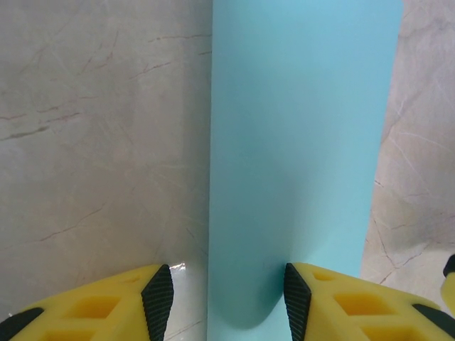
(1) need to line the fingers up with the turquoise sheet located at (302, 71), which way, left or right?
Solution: right
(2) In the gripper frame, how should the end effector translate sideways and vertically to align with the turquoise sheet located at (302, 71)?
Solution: right 2.6 centimeters, up 6.1 centimeters
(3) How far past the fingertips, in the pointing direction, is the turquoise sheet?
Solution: 3.1 centimeters
